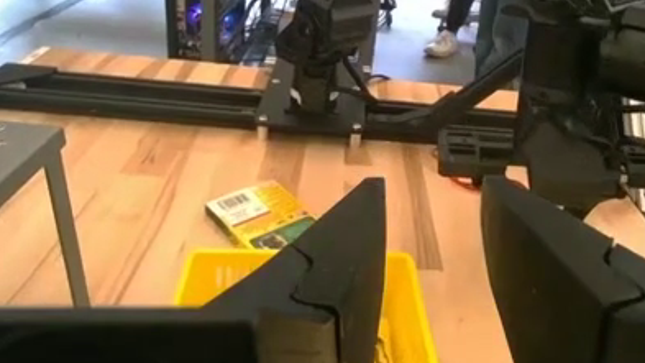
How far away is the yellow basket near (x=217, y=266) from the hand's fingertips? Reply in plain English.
Around 29.5 cm to the yellow basket.

